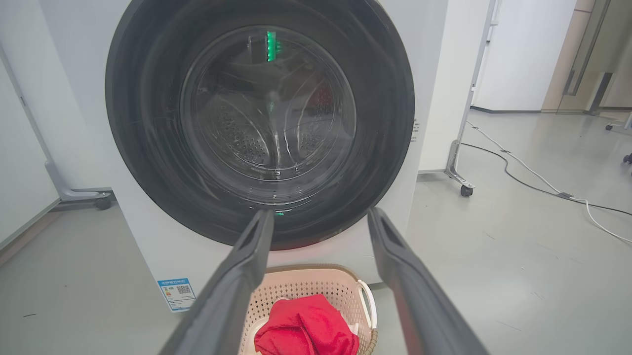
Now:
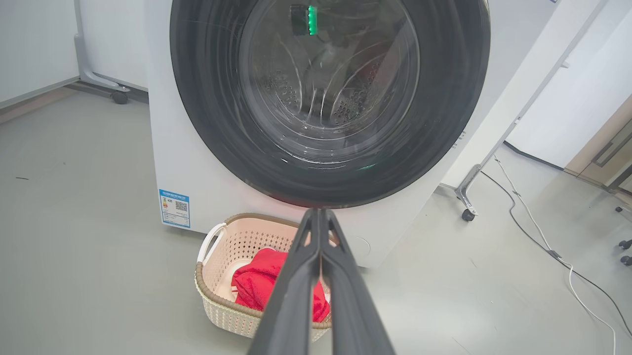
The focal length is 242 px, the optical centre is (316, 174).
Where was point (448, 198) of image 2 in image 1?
[441, 182]
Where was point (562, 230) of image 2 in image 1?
[563, 169]
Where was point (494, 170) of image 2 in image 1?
[475, 138]
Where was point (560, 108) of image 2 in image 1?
[511, 59]
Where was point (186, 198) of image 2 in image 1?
[185, 280]
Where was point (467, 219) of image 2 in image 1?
[467, 194]
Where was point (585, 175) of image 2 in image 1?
[563, 108]
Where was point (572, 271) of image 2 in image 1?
[589, 205]
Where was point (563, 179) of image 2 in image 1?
[545, 120]
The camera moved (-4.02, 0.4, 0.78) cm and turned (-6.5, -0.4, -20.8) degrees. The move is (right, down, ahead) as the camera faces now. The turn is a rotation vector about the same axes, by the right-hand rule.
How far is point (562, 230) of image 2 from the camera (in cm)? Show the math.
Same point in image 1: (563, 169)
Lens distortion: too large to triangulate
Depth by eye ≈ 130.4 cm
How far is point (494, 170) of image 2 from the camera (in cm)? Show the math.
Same point in image 1: (475, 138)
Lens distortion: small
Corrected for the turn = (475, 138) rotated by (6.5, 0.4, 20.8) degrees = (486, 170)
Shift in x = 486 - 494 = -8 px, too small to triangulate
Depth by eye ≈ 177.1 cm
